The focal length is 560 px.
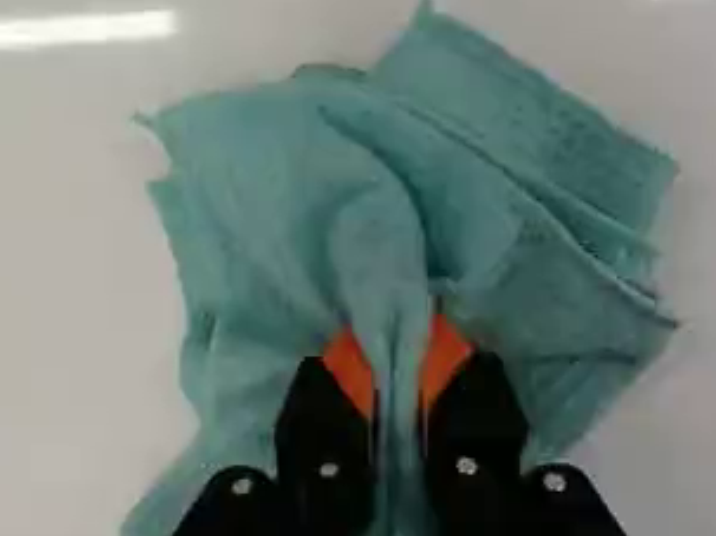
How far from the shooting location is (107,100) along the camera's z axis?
232mm

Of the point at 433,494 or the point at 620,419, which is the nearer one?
the point at 433,494

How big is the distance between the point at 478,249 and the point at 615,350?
61 millimetres

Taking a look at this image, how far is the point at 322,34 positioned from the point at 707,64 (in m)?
0.143

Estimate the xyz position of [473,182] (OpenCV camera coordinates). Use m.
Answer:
(0.036, -0.026, 0.172)

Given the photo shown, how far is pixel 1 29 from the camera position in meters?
0.239

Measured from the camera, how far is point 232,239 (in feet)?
0.619

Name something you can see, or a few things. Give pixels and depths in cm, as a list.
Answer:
- green towel [303, 185]: 17.9 cm

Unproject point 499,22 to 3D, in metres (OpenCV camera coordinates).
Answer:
(0.053, -0.092, 0.204)

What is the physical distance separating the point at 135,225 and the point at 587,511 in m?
0.191

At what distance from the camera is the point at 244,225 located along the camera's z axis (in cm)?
18.5

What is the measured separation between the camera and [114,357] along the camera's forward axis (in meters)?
0.237

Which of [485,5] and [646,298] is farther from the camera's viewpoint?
[485,5]

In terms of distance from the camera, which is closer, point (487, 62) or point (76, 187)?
point (487, 62)

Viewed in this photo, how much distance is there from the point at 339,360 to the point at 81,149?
0.516ft

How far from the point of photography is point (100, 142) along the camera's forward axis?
23.4 cm

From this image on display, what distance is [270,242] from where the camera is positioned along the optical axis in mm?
182

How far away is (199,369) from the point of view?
204mm
